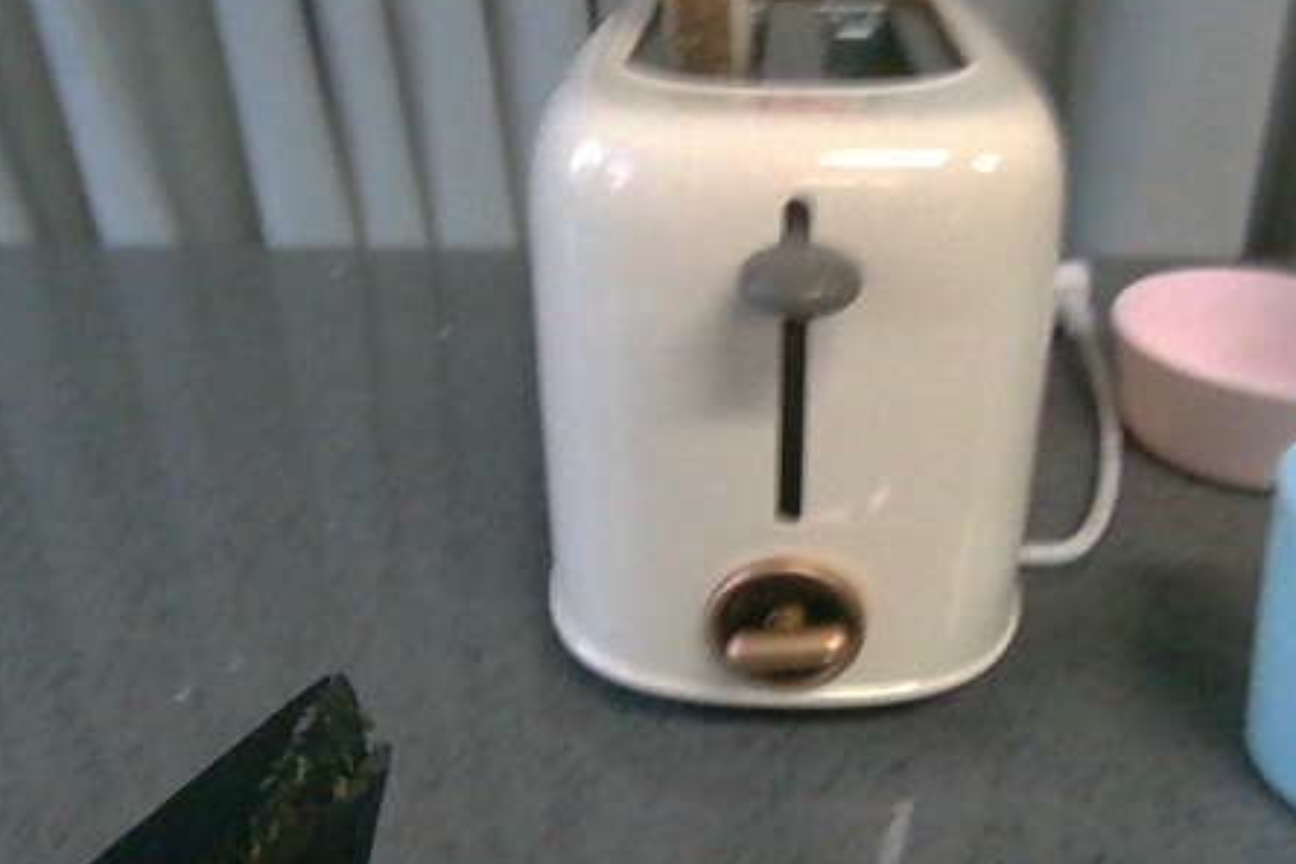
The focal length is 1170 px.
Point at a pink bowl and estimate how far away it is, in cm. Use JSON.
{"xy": [1236, 357], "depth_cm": 48.8}
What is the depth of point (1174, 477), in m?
0.429
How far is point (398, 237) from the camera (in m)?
0.640
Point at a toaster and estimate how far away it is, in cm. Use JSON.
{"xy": [795, 255], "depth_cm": 22.6}
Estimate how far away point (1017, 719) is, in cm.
31.9
